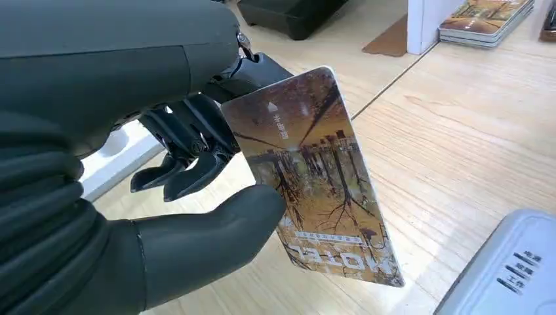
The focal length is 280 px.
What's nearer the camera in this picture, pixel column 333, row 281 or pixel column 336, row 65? Pixel column 333, row 281 is closer.
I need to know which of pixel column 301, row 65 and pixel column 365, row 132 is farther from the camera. Pixel column 301, row 65 is deeper.
